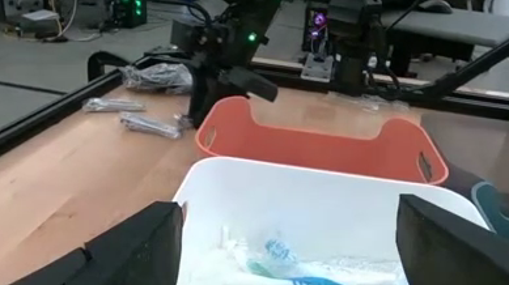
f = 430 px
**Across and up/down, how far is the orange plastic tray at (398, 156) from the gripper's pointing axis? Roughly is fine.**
right by 14 cm; down by 11 cm

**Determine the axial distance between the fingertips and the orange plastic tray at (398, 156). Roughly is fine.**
30 cm

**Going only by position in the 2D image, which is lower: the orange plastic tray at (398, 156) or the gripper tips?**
the gripper tips

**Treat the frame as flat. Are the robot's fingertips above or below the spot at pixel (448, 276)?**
above

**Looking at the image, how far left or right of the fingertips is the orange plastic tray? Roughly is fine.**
right by 14 cm

